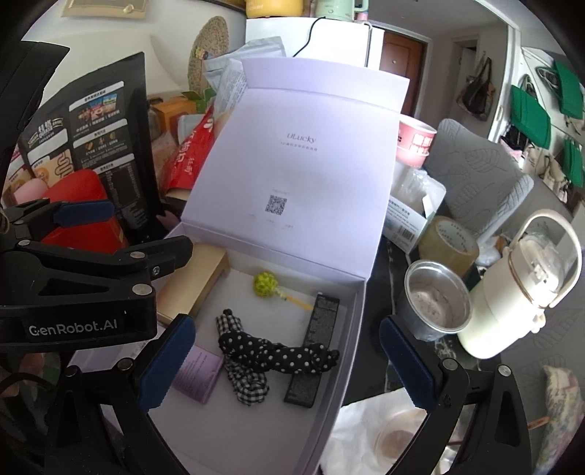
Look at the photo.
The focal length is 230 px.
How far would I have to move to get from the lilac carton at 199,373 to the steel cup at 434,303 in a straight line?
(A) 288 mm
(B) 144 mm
A
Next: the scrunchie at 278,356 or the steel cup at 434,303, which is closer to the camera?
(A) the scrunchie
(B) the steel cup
A
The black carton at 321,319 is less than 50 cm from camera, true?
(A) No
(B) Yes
B
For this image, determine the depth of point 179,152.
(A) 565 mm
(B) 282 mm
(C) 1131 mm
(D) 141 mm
B
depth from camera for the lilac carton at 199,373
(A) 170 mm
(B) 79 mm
A
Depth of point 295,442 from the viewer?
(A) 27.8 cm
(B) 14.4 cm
B
